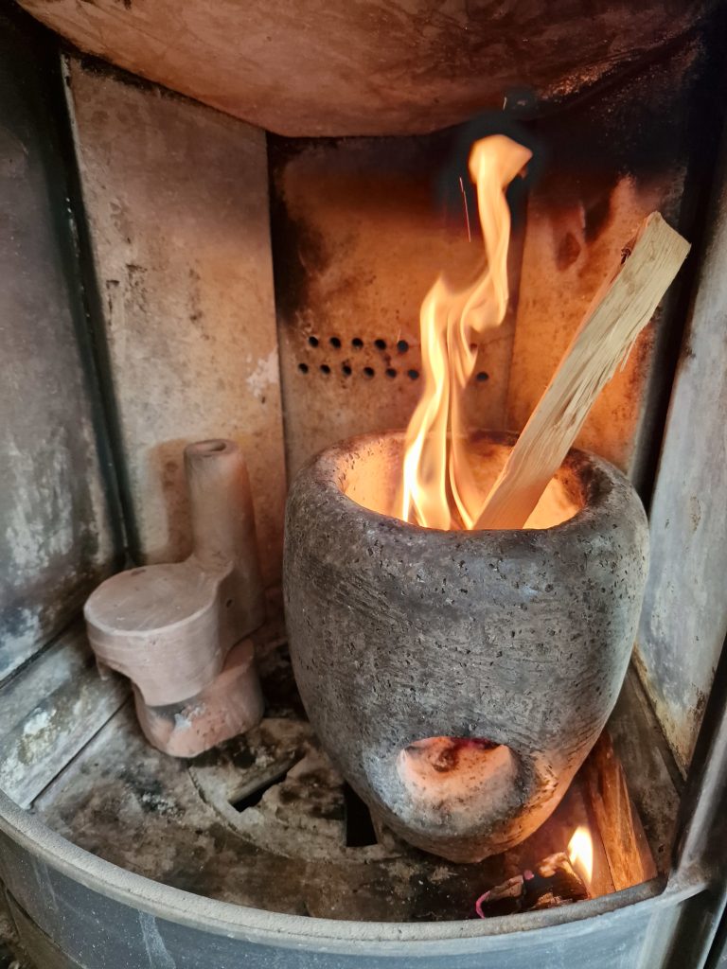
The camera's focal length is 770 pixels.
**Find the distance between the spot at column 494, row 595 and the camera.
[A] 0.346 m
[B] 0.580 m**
A

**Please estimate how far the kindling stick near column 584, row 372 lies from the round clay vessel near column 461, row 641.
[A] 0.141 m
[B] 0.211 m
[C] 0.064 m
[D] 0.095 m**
A

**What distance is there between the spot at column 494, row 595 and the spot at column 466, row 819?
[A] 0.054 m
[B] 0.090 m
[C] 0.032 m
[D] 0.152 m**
D

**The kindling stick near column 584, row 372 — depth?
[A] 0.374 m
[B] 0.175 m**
A

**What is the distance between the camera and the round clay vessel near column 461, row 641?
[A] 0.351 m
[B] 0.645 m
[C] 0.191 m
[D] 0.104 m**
A

